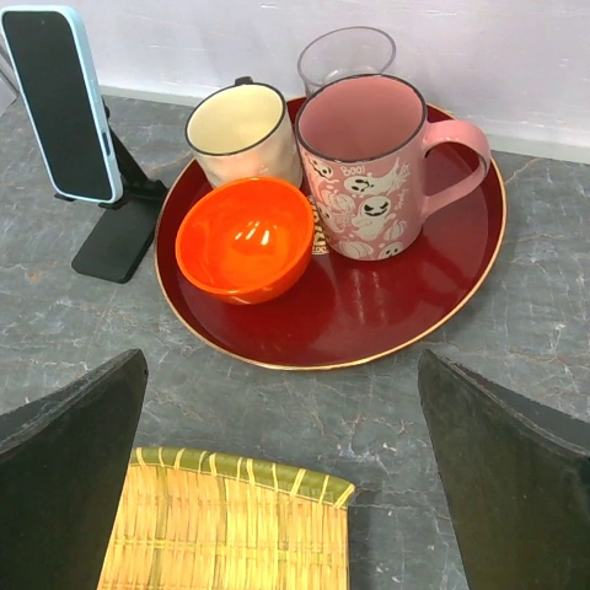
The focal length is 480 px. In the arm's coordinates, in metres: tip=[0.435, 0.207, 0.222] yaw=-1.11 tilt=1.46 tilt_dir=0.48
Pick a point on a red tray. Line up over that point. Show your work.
Red tray: at (352, 312)
Going straight down, the gripper lands at: (345, 485)
Offset right in the picture ≈ 0.013 m
Offset up in the picture ≈ 0.133 m
Picture right, in the arm's axes = (cos(yaw), sin(yaw)) = (cos(-1.11), sin(-1.11)) = (0.445, -0.896)
Picture up, in the arm's axes = (-sin(yaw), cos(yaw)) = (0.896, 0.445)
Move = offset right × picture right + offset up × picture up = 0.013 × (0.445, -0.896) + 0.133 × (0.896, 0.445) = (0.125, 0.048) m
Goal = tip + move = (0.435, 0.207) + (0.125, 0.048) = (0.560, 0.255) m
Length of the move = √(0.125² + 0.048²) = 0.134 m
Lined up already (within 0.02 m)? 0.134 ≥ 0.02, so no
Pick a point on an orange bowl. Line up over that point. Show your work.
Orange bowl: at (245, 239)
Going straight down, the gripper lands at: (345, 485)
Offset right in the picture ≈ -0.067 m
Offset up in the picture ≈ 0.197 m
Picture right, in the arm's axes = (cos(yaw), sin(yaw)) = (cos(-1.11), sin(-1.11)) = (0.445, -0.896)
Picture up, in the arm's axes = (-sin(yaw), cos(yaw)) = (0.896, 0.445)
Move = offset right × picture right + offset up × picture up = -0.067 × (0.445, -0.896) + 0.197 × (0.896, 0.445) = (0.147, 0.148) m
Goal = tip + move = (0.435, 0.207) + (0.147, 0.148) = (0.582, 0.355) m
Length of the move = √(0.147² + 0.148²) = 0.209 m
Lined up already (within 0.02 m)? 0.209 ≥ 0.02, so no
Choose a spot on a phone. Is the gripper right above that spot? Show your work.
Phone: at (48, 48)
Going straight down, the gripper lands at: (345, 485)
Offset right in the picture ≈ -0.182 m
Offset up in the picture ≈ 0.286 m
Picture right, in the arm's axes = (cos(yaw), sin(yaw)) = (cos(-1.11), sin(-1.11)) = (0.445, -0.896)
Picture up, in the arm's axes = (-sin(yaw), cos(yaw)) = (0.896, 0.445)
Move = offset right × picture right + offset up × picture up = -0.182 × (0.445, -0.896) + 0.286 × (0.896, 0.445) = (0.175, 0.290) m
Goal = tip + move = (0.435, 0.207) + (0.175, 0.290) = (0.610, 0.497) m
Length of the move = √(0.175² + 0.290²) = 0.339 m
Lined up (within 0.02 m)? 0.339 ≥ 0.02, so no
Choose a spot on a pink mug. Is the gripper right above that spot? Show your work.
Pink mug: at (365, 134)
Going straight down, the gripper lands at: (345, 485)
Offset right in the picture ≈ 0.040 m
Offset up in the picture ≈ 0.219 m
Picture right, in the arm's axes = (cos(yaw), sin(yaw)) = (cos(-1.11), sin(-1.11)) = (0.445, -0.896)
Picture up, in the arm's axes = (-sin(yaw), cos(yaw)) = (0.896, 0.445)
Move = offset right × picture right + offset up × picture up = 0.040 × (0.445, -0.896) + 0.219 × (0.896, 0.445) = (0.214, 0.062) m
Goal = tip + move = (0.435, 0.207) + (0.214, 0.062) = (0.649, 0.269) m
Length of the move = √(0.214² + 0.062²) = 0.223 m
Lined up (within 0.02 m)? 0.223 ≥ 0.02, so no
